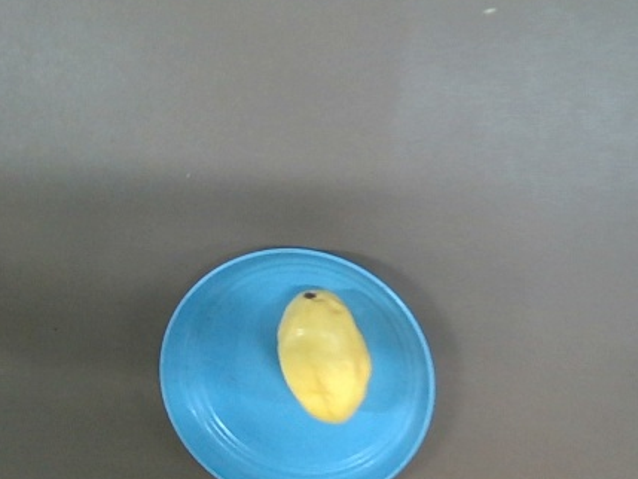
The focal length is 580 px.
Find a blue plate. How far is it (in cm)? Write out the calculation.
Pixel: (237, 414)
Edges: (161, 377), (433, 377)
Size in the image = 433 - 161 = 272 px
Physical size ≈ 19.7 cm
Distance from the camera = focal length × physical size / size in the image = 580 × 19.7 / 272 = 42.0 cm
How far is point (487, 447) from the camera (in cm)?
43.4
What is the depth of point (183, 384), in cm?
42.3
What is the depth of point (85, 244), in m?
0.419
